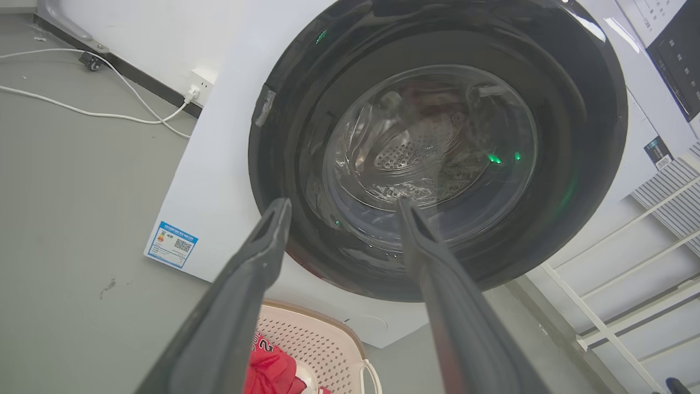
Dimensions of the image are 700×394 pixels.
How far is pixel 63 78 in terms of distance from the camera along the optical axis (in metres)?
0.754

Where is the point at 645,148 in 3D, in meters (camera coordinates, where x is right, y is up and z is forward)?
(0.466, 0.062, 0.401)

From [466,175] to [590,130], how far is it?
0.563 ft

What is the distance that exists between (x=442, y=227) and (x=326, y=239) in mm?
208

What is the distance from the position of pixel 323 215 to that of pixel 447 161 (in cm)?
22.3

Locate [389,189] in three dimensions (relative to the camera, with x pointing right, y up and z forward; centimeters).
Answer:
(7.0, -0.3, 47.5)

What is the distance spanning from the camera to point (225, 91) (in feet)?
1.112

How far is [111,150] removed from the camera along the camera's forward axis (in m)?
0.690

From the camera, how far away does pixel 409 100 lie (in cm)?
38.1

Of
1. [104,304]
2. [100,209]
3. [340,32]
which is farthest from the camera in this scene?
[100,209]

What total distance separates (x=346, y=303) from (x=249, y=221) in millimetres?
287

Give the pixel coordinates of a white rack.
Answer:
[628, 273]

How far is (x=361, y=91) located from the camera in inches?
13.27

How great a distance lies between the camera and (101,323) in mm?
434

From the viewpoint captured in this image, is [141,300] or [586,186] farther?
[141,300]

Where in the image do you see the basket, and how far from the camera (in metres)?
(322, 344), 0.555 metres

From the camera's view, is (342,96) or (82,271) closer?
(342,96)

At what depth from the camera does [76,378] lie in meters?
0.368

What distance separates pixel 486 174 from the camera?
43.8cm
